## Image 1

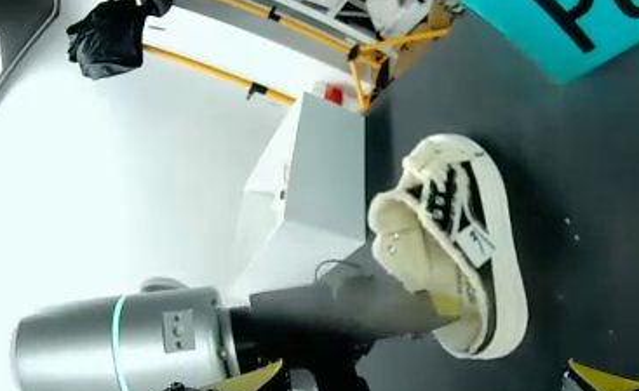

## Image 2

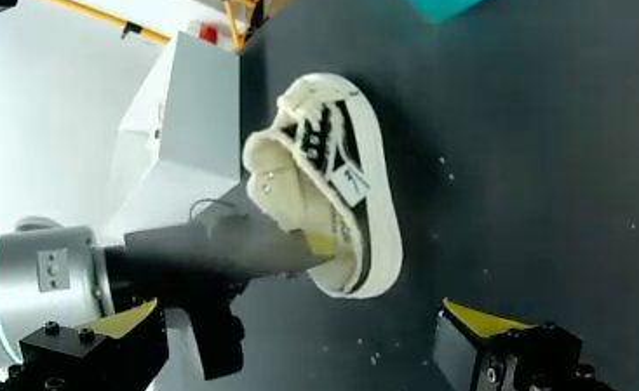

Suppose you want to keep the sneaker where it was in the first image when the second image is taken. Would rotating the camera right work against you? Yes.
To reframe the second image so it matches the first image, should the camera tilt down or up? Up.
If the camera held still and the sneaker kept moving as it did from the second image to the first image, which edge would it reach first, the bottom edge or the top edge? The bottom edge.
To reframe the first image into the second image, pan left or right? Right.
